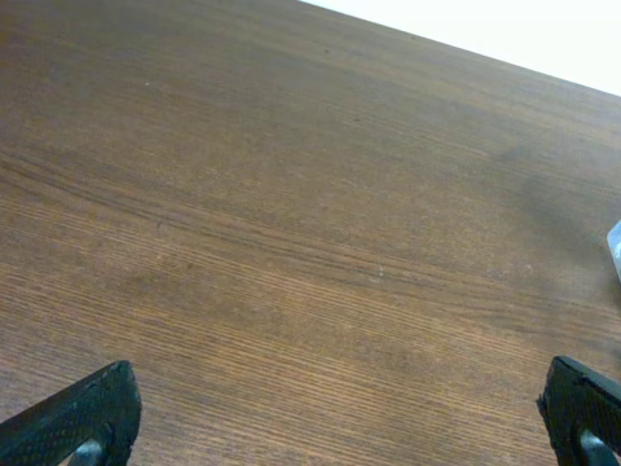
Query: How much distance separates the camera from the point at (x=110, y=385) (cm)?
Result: ~8.8 cm
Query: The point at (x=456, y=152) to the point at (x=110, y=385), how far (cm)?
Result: ~35.5 cm
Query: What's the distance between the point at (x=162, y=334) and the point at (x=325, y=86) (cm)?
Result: ~28.8 cm
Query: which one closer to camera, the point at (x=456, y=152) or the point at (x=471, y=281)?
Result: The point at (x=471, y=281)
